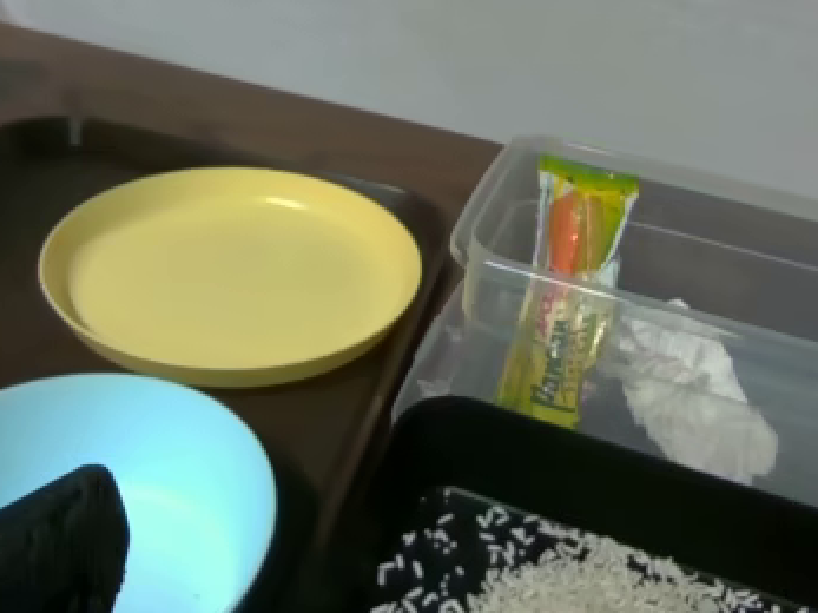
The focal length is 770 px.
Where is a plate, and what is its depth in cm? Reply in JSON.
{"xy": [234, 274], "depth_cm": 40.4}
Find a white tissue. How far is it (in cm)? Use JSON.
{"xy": [710, 432], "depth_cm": 32.7}
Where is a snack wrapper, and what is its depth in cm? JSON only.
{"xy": [590, 194], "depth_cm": 35.1}
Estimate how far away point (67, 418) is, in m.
0.255
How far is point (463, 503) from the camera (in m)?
0.299
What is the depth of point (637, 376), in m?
0.324
